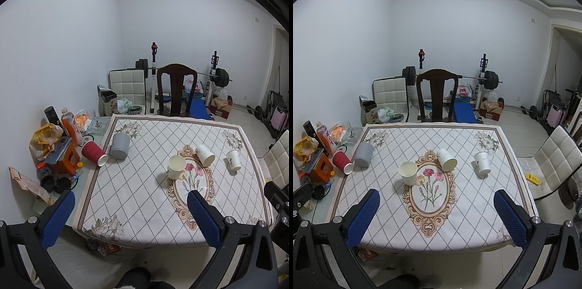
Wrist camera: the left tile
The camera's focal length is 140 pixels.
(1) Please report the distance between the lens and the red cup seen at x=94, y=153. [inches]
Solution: 24.0in
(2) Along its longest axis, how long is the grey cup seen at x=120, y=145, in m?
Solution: 0.133m
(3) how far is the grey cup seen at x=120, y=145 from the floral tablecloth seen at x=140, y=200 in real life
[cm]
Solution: 25.4cm
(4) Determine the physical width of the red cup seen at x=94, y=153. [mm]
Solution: 76mm
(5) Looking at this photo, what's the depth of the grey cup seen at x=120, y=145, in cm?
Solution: 61.4cm
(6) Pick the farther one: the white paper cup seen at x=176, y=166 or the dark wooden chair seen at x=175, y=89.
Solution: the dark wooden chair
